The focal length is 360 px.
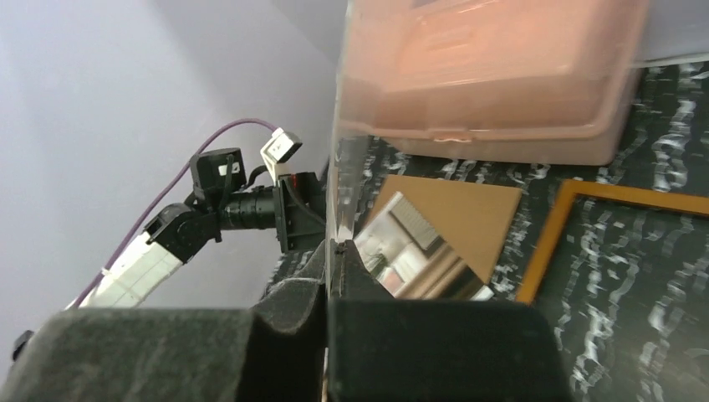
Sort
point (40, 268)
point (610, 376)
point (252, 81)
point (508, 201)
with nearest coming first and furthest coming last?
point (610, 376) < point (508, 201) < point (40, 268) < point (252, 81)

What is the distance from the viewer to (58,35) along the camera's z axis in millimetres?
621

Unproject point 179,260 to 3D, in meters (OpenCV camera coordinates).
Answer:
(-0.237, 0.075, 0.486)

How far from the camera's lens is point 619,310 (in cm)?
43.4

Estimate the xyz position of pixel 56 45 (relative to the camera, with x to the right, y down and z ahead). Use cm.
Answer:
(-51.9, -27.6, 62.2)

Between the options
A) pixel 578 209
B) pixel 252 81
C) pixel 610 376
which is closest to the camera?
pixel 610 376

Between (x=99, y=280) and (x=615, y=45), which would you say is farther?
(x=99, y=280)

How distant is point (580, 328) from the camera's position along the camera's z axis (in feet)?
1.487

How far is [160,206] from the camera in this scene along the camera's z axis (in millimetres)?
763

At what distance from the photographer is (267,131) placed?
89.0cm

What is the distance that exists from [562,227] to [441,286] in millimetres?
204

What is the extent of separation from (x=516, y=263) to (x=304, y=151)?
613mm

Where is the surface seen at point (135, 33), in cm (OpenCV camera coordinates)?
(-42.4, -33.0, 69.0)

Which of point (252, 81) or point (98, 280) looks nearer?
point (98, 280)

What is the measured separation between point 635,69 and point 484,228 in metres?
0.297

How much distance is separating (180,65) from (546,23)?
0.677 metres

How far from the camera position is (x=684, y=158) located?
1.502 ft

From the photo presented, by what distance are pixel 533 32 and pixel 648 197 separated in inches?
9.91

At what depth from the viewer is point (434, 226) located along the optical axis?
665 mm

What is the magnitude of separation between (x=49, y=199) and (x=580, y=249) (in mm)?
878

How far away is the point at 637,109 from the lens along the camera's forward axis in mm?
522

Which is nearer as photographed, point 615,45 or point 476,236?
point 615,45

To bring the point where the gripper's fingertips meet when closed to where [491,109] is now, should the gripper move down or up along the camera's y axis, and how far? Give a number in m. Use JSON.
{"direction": "up", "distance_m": 0.147}

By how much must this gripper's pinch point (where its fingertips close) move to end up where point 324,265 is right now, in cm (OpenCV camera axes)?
(-0.1, 0.1, -3.8)

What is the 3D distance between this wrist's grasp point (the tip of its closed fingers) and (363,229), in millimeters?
638

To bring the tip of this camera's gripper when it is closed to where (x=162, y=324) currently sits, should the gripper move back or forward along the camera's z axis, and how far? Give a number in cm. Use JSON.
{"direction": "back", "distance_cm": 11.7}

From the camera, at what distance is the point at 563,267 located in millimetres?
497
